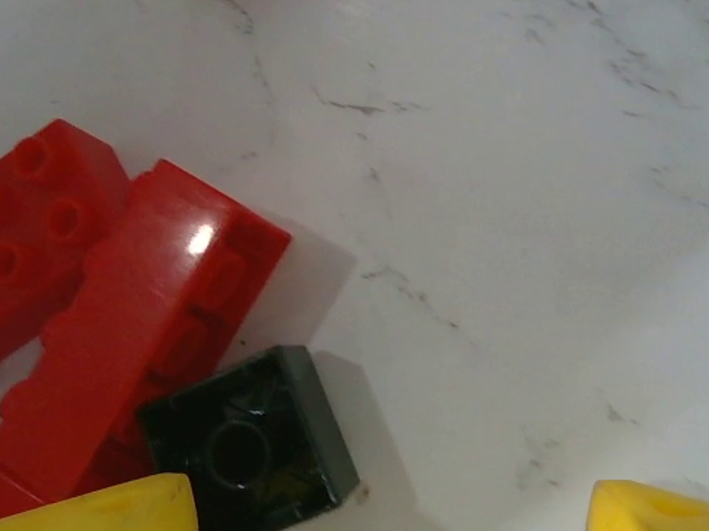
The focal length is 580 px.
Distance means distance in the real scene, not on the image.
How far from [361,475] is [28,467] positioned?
0.211 ft

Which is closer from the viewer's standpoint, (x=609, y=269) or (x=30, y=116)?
(x=609, y=269)

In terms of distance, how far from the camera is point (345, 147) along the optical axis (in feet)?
0.446

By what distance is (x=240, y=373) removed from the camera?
110mm

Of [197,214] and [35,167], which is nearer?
[197,214]

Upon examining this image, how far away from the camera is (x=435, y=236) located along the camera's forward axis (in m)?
0.129

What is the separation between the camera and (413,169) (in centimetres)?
13.2

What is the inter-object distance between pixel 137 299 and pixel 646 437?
0.104 metres

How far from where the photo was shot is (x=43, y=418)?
0.108 metres

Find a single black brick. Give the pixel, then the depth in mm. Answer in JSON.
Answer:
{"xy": [245, 453], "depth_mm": 109}

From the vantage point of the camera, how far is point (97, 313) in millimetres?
108

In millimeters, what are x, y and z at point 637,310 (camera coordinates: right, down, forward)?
(60, 9, 117)

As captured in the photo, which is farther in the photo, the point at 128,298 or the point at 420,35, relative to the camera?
the point at 420,35

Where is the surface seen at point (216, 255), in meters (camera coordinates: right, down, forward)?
(-0.025, -0.002, 0.108)

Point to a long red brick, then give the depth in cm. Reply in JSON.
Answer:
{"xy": [162, 324], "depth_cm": 10.5}

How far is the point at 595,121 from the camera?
0.125 metres

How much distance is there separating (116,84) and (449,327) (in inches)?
4.08

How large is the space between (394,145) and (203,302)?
5.6 centimetres

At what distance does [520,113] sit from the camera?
12.8 cm
